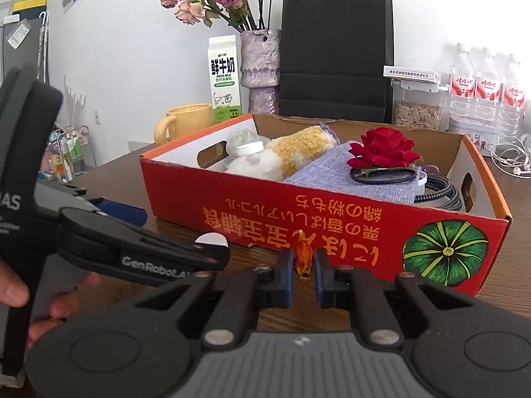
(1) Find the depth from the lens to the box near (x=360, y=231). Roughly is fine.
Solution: 18 centimetres
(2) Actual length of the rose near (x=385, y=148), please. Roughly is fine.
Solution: 6 centimetres
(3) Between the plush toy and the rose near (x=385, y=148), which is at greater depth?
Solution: the plush toy
